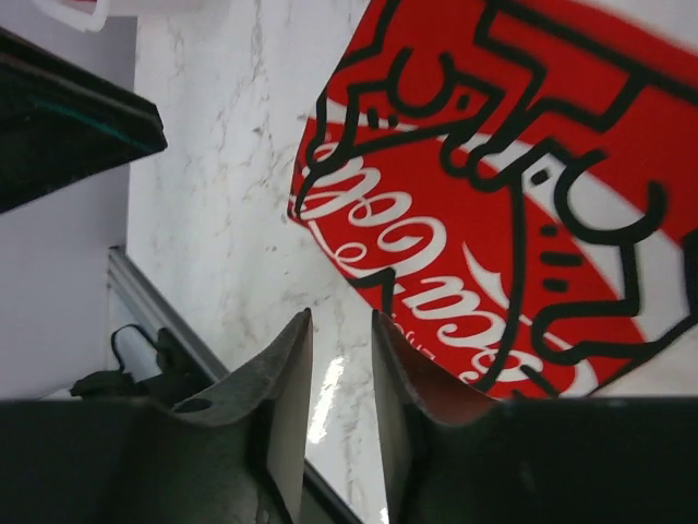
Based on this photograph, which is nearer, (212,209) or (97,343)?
(212,209)

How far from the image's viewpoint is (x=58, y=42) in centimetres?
53.7

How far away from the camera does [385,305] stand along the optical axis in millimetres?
266

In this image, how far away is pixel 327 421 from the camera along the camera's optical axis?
39.7cm

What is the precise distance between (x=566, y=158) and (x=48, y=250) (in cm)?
73.2

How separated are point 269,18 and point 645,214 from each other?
0.335 metres

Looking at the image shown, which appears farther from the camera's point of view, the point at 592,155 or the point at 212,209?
the point at 212,209

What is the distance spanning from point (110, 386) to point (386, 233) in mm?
394

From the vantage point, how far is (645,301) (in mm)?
180

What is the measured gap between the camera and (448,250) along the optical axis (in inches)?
9.52

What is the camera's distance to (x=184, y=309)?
563 mm

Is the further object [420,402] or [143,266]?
[143,266]

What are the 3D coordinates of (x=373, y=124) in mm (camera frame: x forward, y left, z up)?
(254, -16, 82)

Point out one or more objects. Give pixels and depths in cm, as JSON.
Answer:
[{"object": "shirt", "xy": [525, 228], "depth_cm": 21.1}]

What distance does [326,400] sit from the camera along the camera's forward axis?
0.393m

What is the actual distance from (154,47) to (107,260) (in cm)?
38.2

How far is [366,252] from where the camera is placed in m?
0.270

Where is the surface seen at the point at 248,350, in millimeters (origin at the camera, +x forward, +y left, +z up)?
(473, 110, -98)
